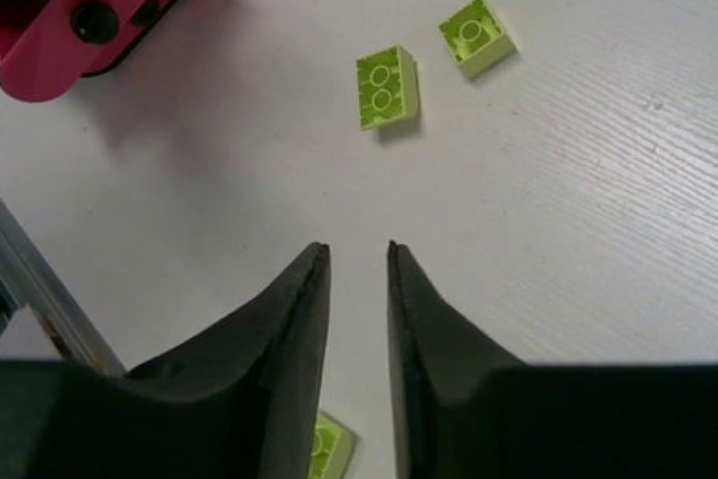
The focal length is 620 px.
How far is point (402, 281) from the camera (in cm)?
11.7
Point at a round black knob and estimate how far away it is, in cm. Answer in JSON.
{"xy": [95, 22], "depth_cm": 40.6}
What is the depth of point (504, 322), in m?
0.32
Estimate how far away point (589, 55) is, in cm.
33.2
